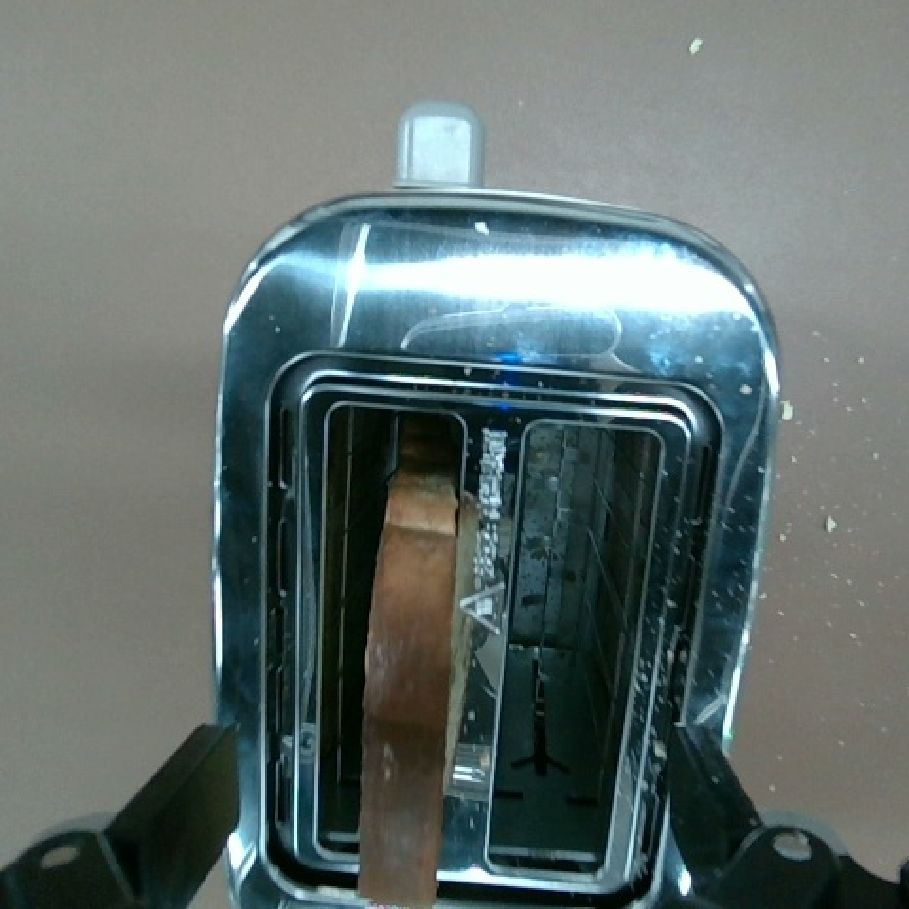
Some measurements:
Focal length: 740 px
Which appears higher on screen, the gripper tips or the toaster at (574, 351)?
the toaster at (574, 351)

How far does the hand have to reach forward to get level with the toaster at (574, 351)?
2.8 cm

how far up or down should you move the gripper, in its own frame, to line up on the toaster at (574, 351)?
up by 8.8 cm

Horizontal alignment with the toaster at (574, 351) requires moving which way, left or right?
right

